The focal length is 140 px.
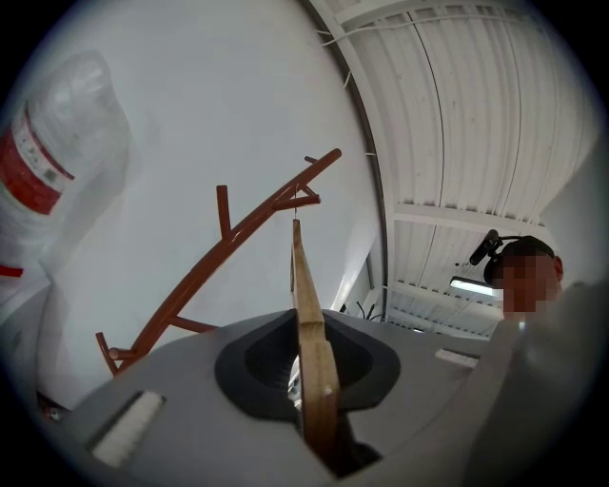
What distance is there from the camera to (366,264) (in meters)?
2.192

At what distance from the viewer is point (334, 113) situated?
73.7 cm

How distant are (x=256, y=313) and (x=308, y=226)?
496 millimetres

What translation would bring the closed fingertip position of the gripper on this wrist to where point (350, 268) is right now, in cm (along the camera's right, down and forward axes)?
(42.3, 19.9, 117.2)

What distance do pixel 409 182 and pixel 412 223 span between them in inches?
19.84

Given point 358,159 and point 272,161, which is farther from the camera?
point 358,159

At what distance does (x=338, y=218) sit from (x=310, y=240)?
0.304 metres

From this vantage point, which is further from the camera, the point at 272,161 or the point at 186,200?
the point at 272,161

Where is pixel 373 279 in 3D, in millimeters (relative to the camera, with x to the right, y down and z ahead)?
(1240, 676, 2381)

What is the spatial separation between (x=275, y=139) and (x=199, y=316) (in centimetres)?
73.9

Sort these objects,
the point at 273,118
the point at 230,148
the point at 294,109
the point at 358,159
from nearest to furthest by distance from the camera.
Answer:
the point at 230,148 → the point at 273,118 → the point at 294,109 → the point at 358,159

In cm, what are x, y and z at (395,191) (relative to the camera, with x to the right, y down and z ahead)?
(102.0, -55.8, 140.4)

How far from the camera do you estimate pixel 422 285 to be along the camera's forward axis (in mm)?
2038

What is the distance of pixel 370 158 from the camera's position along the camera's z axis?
4.037 ft

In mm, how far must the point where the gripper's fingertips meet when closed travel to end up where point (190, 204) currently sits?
450

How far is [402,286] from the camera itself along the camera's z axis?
2423 millimetres

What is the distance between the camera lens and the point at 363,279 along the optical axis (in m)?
2.263

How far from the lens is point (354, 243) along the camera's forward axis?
1.246m

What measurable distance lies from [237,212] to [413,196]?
1.694m

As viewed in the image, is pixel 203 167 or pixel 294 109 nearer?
pixel 203 167

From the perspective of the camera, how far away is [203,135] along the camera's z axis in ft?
1.075

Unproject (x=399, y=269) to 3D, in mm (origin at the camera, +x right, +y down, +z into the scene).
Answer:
(1610, 479, 2155)

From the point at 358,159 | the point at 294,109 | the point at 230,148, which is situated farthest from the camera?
the point at 358,159

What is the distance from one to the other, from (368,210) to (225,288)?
1.386 m

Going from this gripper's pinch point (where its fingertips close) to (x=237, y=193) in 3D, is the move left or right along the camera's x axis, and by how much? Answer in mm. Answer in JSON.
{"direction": "left", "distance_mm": 236}

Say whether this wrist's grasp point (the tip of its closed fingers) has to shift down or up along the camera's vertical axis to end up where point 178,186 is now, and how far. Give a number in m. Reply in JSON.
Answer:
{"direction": "up", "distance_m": 0.208}

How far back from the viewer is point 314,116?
62.7 cm
